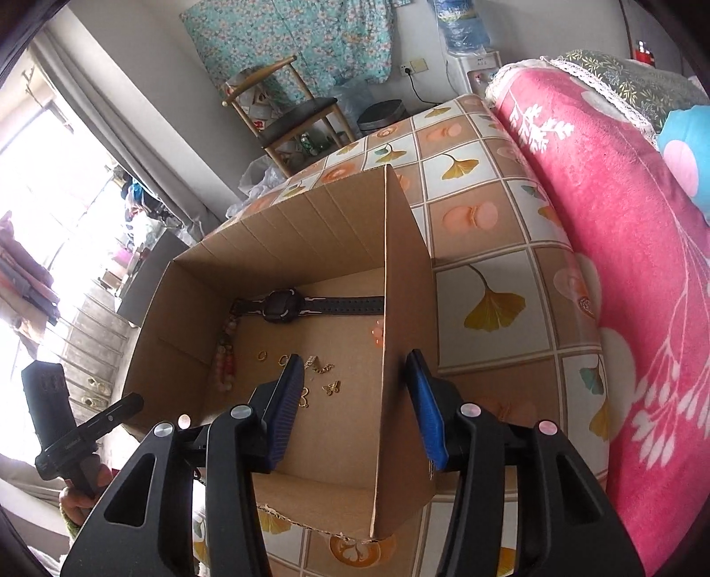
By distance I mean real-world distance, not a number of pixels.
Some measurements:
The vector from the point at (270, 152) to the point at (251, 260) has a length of 1.046 m.
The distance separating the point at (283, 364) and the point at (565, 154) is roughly 0.421 m.
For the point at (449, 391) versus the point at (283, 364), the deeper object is the point at (283, 364).
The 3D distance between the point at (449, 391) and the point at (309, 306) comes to 0.229 m.
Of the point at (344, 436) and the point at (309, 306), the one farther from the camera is the point at (309, 306).
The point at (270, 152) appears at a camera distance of 1.107 m.
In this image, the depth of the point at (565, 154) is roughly 0.230 m.
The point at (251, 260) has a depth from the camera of 0.300 m.
